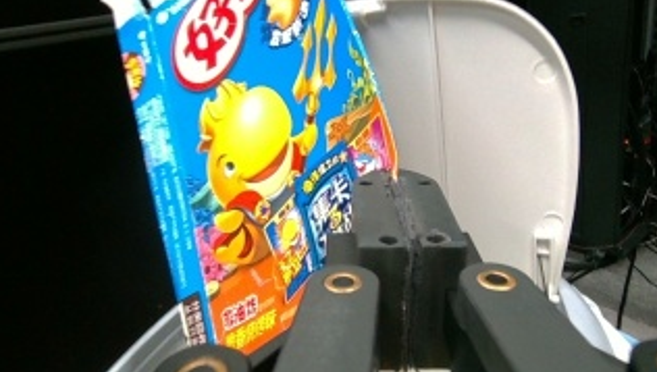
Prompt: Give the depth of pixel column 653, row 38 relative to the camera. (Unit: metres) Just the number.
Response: 1.644

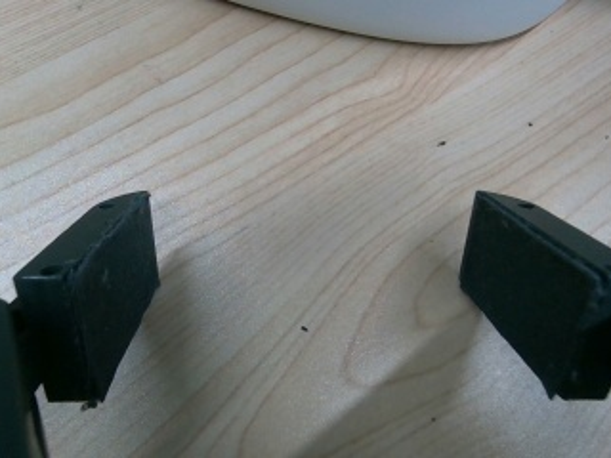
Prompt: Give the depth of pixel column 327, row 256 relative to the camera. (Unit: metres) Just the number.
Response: 0.107

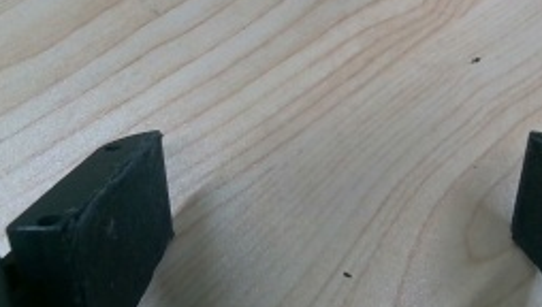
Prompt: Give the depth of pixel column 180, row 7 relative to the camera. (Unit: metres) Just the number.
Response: 0.134

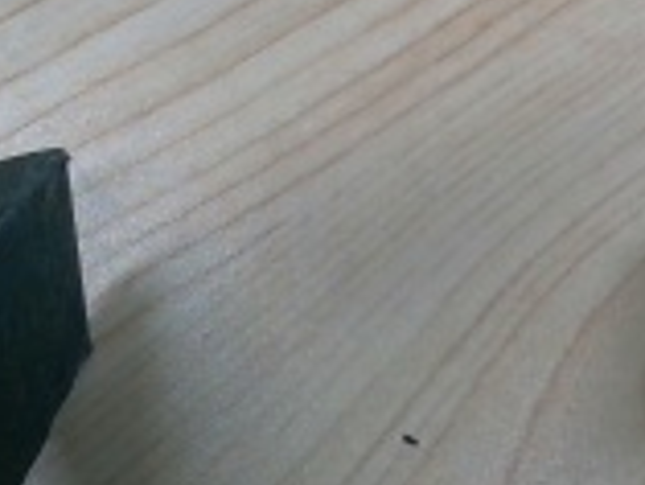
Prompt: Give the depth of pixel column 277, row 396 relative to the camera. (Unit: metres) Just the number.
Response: 0.101

